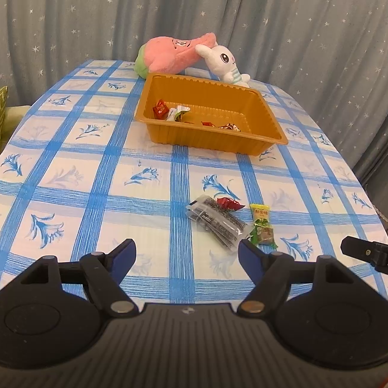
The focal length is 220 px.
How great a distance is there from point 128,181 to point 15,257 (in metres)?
0.194

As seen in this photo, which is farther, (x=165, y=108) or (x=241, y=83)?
(x=241, y=83)

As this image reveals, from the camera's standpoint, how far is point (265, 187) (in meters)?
0.369

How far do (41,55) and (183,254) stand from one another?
37.15 inches

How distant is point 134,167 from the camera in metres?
0.339

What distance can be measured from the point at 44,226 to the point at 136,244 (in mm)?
124

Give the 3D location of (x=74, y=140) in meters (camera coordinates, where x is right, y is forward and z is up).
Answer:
(-0.215, 0.352, 0.096)

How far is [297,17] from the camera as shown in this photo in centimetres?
60.7

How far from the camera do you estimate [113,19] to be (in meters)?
0.580

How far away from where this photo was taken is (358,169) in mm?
1184

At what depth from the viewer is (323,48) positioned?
0.673m

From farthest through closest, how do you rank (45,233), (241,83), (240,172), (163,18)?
1. (163,18)
2. (241,83)
3. (240,172)
4. (45,233)

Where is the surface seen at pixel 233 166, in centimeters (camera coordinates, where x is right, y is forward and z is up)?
(7.0, 39.0, 4.9)

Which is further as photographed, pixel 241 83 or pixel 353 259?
pixel 241 83

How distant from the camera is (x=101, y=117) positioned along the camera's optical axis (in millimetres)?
410

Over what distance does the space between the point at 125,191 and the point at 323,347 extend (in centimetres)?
29.9

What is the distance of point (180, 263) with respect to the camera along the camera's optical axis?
25.2 centimetres

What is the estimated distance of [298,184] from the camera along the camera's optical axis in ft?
1.303

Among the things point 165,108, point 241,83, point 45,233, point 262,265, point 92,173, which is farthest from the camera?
point 241,83

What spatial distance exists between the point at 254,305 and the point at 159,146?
1.159ft

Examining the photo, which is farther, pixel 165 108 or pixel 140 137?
pixel 165 108

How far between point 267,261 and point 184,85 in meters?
0.464

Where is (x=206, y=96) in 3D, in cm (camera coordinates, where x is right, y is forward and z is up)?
(3.1, 48.6, 22.9)
